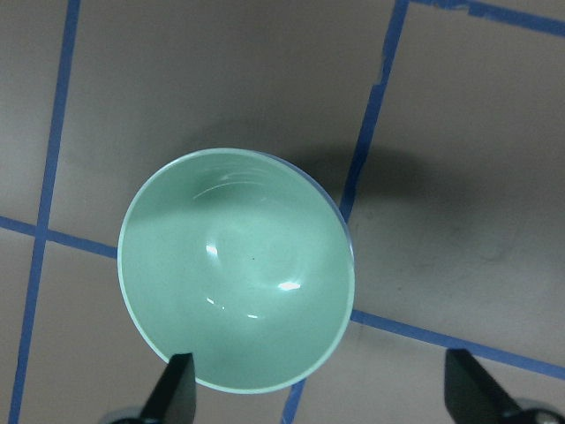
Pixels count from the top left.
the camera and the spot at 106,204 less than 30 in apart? Yep
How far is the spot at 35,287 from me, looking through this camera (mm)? Approximately 349 mm.
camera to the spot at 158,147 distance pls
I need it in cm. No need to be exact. Roughly 32 cm from the viewpoint.
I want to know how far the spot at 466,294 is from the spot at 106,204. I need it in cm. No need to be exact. Estimated: 29 cm.
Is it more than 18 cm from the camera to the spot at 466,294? Yep
